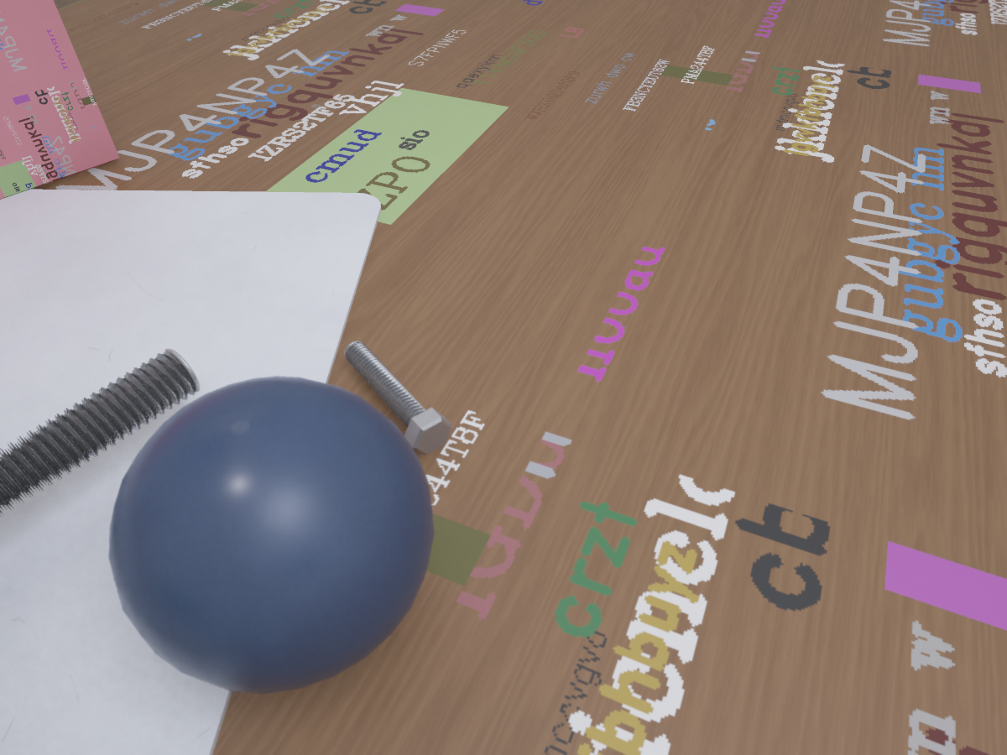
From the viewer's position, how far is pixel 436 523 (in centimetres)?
19.8

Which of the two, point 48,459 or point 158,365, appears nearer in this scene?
point 48,459

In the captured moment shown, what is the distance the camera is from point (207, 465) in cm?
12.8

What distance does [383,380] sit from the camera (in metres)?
0.225

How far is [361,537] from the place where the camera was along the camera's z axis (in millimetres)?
132

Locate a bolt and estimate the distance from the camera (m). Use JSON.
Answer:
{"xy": [408, 410], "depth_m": 0.217}

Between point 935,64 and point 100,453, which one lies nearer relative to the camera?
point 100,453

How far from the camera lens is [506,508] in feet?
0.661

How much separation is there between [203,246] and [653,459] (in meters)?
0.204

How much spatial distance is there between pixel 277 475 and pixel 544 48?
40.3cm

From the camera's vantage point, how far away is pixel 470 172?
34.0cm

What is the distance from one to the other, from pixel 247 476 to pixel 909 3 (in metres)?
0.580

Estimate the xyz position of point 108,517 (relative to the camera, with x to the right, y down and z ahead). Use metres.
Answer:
(-0.111, 0.039, 0.199)

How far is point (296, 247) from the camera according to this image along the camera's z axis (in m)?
0.293

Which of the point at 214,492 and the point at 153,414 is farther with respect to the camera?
the point at 153,414

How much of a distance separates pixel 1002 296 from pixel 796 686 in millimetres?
188

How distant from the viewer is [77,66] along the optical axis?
31.7 centimetres

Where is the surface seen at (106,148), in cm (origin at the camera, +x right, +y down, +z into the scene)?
(-19.2, -11.1, 34.3)
